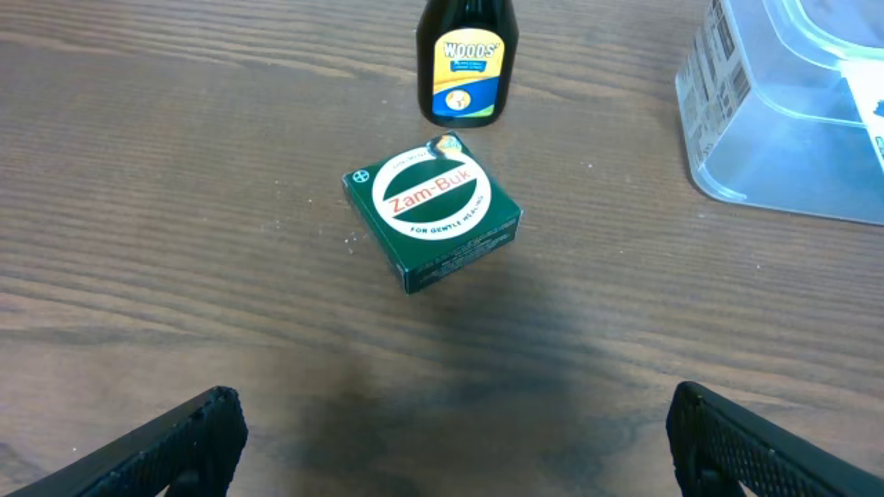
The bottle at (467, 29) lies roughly 18.8 centimetres from the fingertips.
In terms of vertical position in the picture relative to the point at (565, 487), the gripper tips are further up.
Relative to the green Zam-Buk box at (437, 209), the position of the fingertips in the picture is lower.
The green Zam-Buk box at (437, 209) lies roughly 12.6 centimetres from the fingertips.
